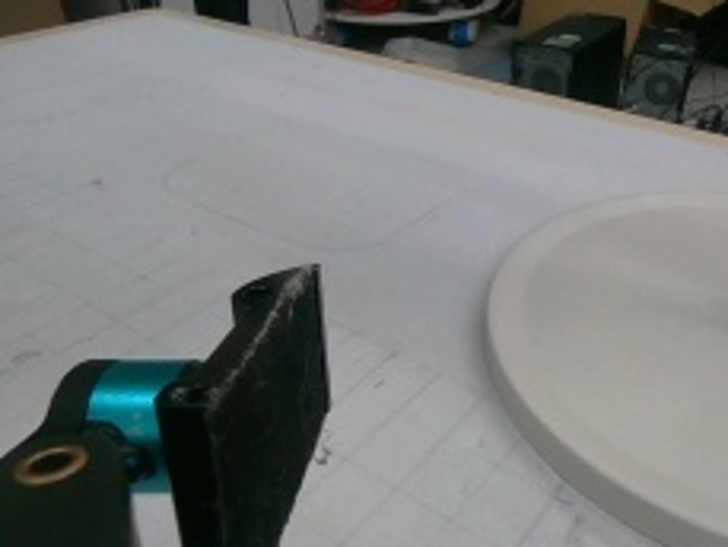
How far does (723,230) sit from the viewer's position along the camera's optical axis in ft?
0.941

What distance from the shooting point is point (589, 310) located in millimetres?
245

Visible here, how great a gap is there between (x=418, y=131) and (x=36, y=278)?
224 mm

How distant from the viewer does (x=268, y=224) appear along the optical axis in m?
0.338

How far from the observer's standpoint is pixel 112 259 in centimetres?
31.8

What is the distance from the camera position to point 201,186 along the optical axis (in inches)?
14.86

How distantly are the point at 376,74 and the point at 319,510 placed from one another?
0.396m

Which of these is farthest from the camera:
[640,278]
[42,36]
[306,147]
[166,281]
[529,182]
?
[42,36]

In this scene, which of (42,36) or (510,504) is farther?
(42,36)

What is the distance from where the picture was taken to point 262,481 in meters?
0.083

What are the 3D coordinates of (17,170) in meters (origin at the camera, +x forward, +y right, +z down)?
(0.403, -0.183, -0.055)

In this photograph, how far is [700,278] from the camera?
257 mm

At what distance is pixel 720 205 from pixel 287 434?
28.4 cm

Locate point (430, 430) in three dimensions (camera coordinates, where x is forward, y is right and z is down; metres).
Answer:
(0.217, 0.021, 0.050)

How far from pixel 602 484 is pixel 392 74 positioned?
1.325ft

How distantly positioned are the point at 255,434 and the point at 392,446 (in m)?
0.139

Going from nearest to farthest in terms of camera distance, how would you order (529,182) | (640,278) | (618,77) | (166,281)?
(640,278) < (166,281) < (529,182) < (618,77)

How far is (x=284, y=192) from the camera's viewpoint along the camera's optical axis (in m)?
0.366

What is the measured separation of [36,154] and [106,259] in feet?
0.461

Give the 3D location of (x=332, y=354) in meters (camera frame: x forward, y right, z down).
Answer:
(0.253, -0.011, 0.029)

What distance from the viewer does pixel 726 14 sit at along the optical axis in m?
2.397

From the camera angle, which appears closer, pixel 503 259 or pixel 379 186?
pixel 503 259

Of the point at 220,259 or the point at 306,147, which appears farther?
the point at 306,147
